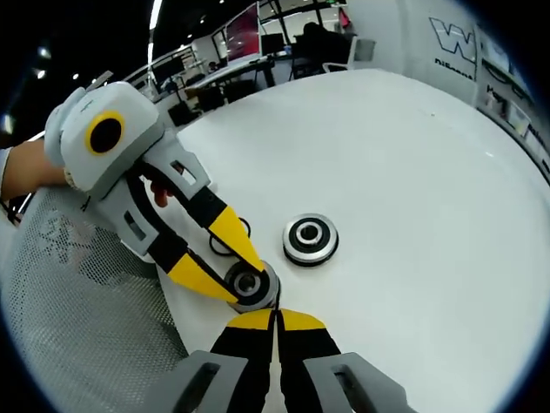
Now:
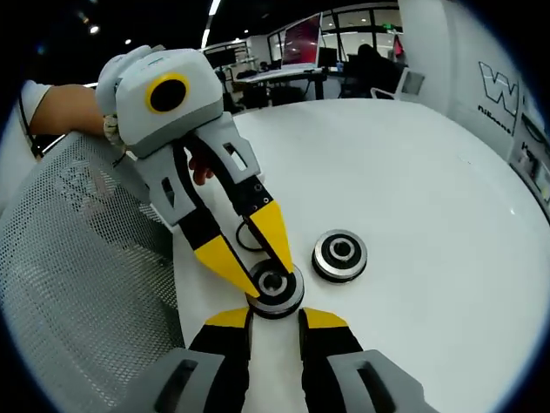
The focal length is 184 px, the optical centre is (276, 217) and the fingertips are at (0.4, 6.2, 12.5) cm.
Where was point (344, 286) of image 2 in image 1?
[319, 268]
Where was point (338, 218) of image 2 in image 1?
[303, 202]
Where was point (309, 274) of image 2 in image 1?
[283, 264]
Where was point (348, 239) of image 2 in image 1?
[314, 221]
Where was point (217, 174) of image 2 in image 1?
[173, 193]
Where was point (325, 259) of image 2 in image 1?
[294, 246]
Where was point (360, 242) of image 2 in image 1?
[327, 221]
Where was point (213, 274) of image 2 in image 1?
[191, 290]
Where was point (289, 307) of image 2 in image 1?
[269, 302]
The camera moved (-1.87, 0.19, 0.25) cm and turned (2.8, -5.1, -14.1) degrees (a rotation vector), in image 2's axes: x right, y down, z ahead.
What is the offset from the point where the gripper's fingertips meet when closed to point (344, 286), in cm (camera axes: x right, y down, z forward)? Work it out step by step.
Match in image 1: (319, 268)
Lens distortion: too large to triangulate
Depth ≈ 13.1 cm
Right of the camera ≈ 5.3 cm
Down from the camera ≈ 5.4 cm
Offset = (right, down, depth) − fingertips = (5.3, 5.4, 13.1) − (0.4, 6.2, 12.5) = (4.9, -0.8, 0.6) cm
If I closed now, would that point be between the fingertips? maybe
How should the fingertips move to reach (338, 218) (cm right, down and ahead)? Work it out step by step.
Match in image 1: (303, 202)
Lens distortion: too large to triangulate
Depth ≈ 17.8 cm
Right of the camera ≈ 6.3 cm
Down from the camera ≈ 0.1 cm
Offset = (right, down, depth) − fingertips = (6.3, 0.1, 17.8) − (0.4, 6.2, 12.5) = (5.9, -6.1, 5.3) cm
If I closed now, would that point be between the fingertips? no
